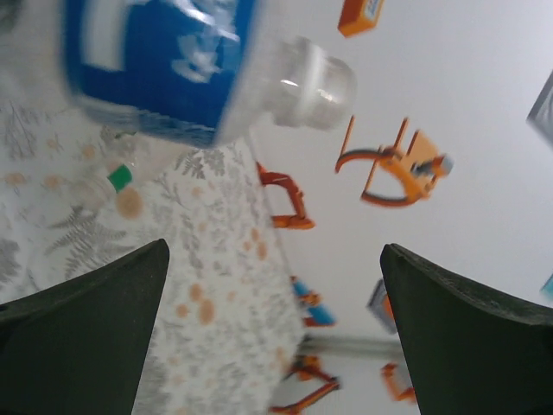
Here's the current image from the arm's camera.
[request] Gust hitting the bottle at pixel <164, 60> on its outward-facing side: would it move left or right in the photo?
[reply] right
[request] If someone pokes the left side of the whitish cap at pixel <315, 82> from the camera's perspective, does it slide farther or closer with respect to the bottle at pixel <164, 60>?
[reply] farther
